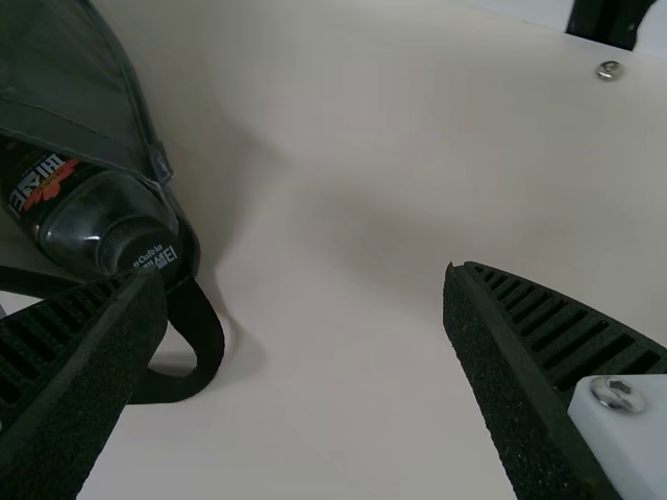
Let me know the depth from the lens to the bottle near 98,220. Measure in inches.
It's 8.7 inches away.
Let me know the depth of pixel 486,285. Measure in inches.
Roughly 3.9 inches from the viewpoint.
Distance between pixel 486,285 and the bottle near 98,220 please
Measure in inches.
My estimate is 8.1 inches.
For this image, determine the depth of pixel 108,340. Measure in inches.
Around 3.3 inches.
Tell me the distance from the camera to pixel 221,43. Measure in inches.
Roughly 13.4 inches from the viewpoint.
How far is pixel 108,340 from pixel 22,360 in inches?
0.6 inches
